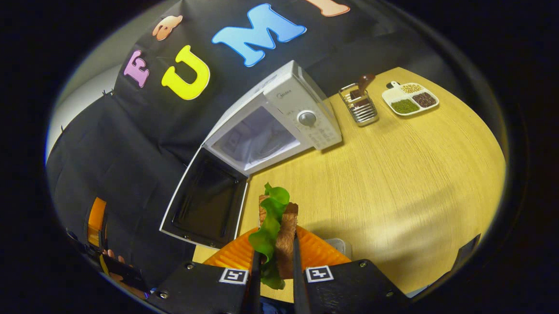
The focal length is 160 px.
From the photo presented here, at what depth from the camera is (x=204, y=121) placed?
78.3 cm

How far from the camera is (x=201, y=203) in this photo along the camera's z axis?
0.372 m

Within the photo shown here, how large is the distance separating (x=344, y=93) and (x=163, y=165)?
132.4cm

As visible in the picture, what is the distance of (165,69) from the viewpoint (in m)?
0.533

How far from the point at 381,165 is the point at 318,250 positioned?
270 millimetres

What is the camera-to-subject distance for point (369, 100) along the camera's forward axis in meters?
0.313

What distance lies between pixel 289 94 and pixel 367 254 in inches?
14.96

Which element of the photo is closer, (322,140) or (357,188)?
(357,188)

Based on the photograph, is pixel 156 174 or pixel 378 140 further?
pixel 156 174

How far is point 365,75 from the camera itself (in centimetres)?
23.0

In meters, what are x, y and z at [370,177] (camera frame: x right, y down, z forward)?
(0.190, 0.045, 0.278)

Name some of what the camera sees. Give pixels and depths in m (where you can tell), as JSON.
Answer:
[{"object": "sandwich", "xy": [278, 231], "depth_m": 0.115}, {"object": "microwave", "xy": [279, 121]}, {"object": "smooth yellow wooden table", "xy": [399, 179], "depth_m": 0.228}]

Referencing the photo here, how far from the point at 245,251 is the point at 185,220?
0.319 m

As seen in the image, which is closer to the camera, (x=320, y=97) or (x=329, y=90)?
(x=320, y=97)

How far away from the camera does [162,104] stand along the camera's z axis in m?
0.695

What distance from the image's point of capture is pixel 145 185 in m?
0.955

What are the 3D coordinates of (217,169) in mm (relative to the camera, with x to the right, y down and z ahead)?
(-204, 44, 479)

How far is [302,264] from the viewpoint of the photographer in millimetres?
73
